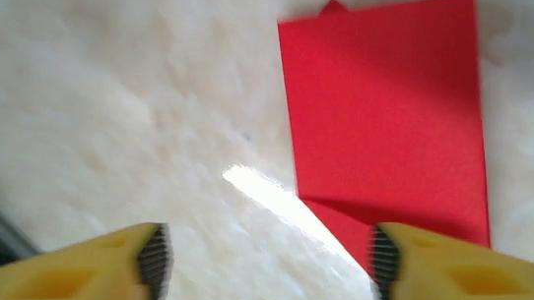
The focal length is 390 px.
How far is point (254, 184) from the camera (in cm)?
22.7
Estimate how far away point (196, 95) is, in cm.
24.1
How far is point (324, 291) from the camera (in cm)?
21.2
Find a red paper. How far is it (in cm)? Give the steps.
Position in the image: (382, 86)
Endpoints: (292, 137), (481, 125)
Size in the image = sqrt((481 - 292)**2 + (137 - 125)**2) = 189 px
Physical size ~ 9.1 cm
Depth = focal length * physical size / size in the image = 390 * 9.1 / 189 = 18.8 cm
